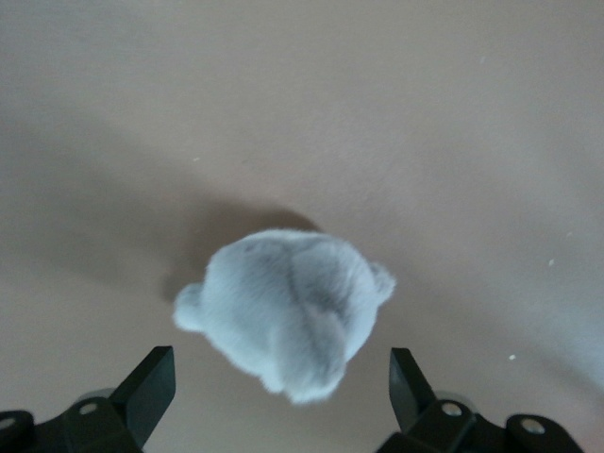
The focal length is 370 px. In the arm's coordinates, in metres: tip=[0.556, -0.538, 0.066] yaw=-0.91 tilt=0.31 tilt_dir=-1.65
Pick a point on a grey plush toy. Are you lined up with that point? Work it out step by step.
Grey plush toy: pixel (288, 312)
Spot straight below the gripper: (282, 368)
Error right in the image ≈ 0.004 m
Error up in the image ≈ 0.029 m
Image right, in the arm's axes = (cos(yaw), sin(yaw)) = (cos(-0.91), sin(-0.91)) = (0.614, -0.790)
Image up, in the arm's axes = (-sin(yaw), cos(yaw)) = (0.790, 0.614)
Move = error right * image right + error up * image up = 0.004 * (0.614, -0.790) + 0.029 * (0.790, 0.614) = (0.025, 0.015) m
Goal = tip + move = (0.556, -0.538) + (0.025, 0.015) = (0.581, -0.523) m
Distance to move = sqrt(0.025^2 + 0.015^2) = 0.029 m
Lined up (within 0.02 m)? 0.029 >= 0.02, so no
